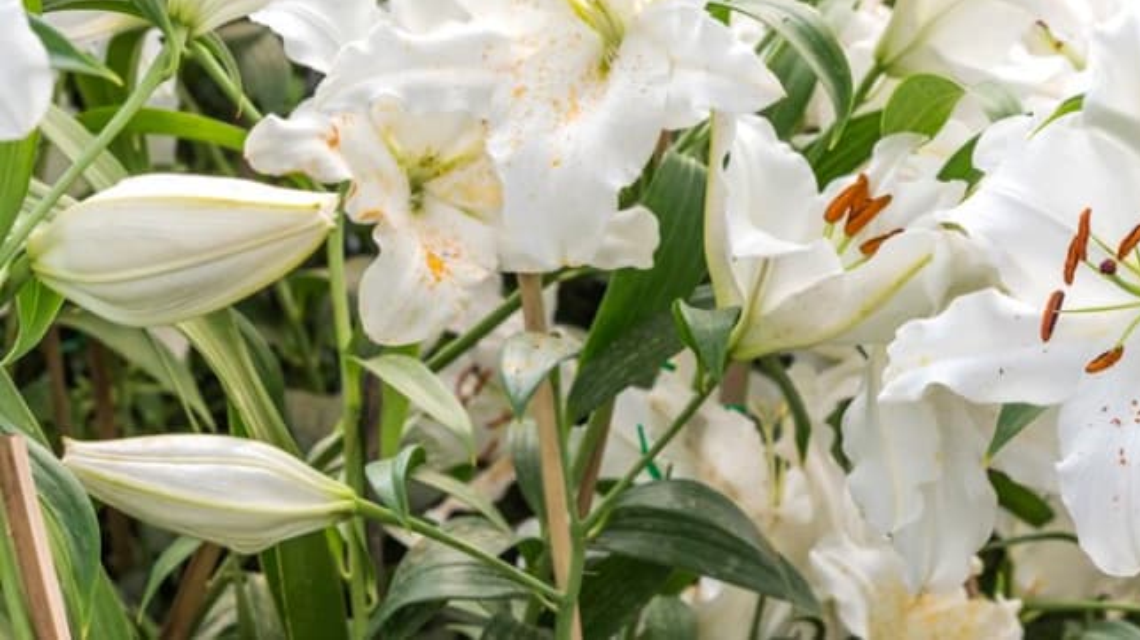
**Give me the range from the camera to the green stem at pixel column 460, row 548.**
Close to 126.6 cm.

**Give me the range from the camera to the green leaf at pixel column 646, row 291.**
Close to 130.6 cm.

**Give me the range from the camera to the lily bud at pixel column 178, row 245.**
Close to 112.8 cm.

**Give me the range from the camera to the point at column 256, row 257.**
Close to 114.2 cm.

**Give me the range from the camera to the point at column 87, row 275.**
Close to 112.2 cm.

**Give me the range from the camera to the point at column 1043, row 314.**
Close to 118.2 cm.

